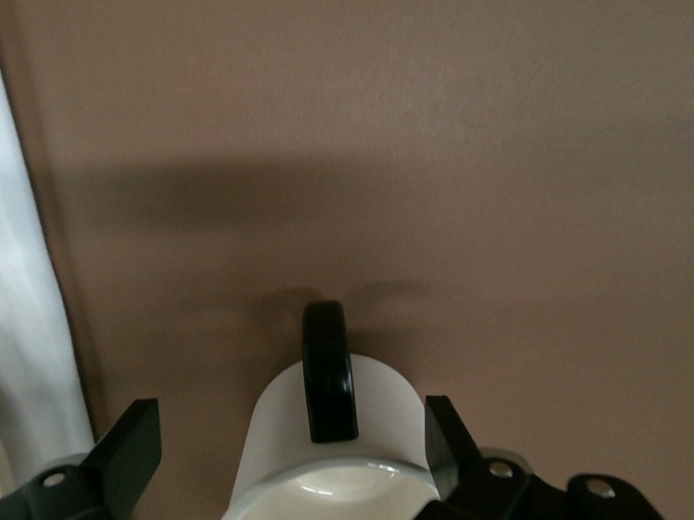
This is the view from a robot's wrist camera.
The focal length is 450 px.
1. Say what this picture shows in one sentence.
A black gripper is positioned around a white mug with a black handle on a brown surface.
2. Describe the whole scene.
A white mug with a black handle sits on a plain brown surface, between the two black jaws of a gripper. A pale, whitish area runs along the left edge of the view, and soft shadows fall across the brown surface.
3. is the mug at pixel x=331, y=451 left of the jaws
no
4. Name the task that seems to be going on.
Grasping a mug
